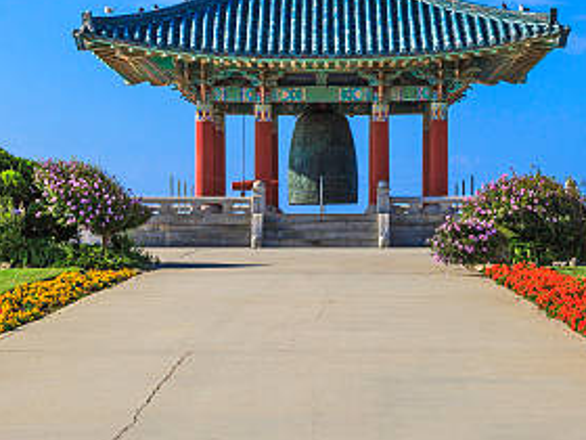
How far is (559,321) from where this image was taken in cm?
1450

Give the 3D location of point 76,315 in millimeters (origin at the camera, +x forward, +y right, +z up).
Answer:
(14909, -2924, -1284)

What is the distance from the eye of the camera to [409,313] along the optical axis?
14894 mm

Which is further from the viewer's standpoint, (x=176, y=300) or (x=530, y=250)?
(x=530, y=250)

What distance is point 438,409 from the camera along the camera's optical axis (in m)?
8.97

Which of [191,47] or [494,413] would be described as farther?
[191,47]

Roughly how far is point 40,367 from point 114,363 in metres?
0.72

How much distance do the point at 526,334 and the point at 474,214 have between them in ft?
30.0

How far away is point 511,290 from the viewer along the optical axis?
17927mm

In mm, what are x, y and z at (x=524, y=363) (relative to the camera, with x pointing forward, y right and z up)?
(11249, 2329, -1444)

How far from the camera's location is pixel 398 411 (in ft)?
29.1

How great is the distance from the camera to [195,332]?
43.2 ft

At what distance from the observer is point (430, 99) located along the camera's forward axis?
3469 cm

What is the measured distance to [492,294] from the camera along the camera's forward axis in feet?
56.8

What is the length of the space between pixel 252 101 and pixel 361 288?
57.7 feet

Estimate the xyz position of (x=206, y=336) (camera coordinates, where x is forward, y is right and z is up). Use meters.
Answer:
(12.82, -1.01, -1.34)

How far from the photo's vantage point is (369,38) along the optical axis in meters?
34.1

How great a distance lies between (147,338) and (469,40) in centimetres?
2265

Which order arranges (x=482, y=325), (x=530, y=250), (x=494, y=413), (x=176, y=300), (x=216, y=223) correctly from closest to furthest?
1. (x=494, y=413)
2. (x=482, y=325)
3. (x=176, y=300)
4. (x=530, y=250)
5. (x=216, y=223)

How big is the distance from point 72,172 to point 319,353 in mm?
13186

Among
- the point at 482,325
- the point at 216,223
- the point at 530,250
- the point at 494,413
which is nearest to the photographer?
the point at 494,413

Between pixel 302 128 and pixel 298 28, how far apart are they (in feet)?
11.3
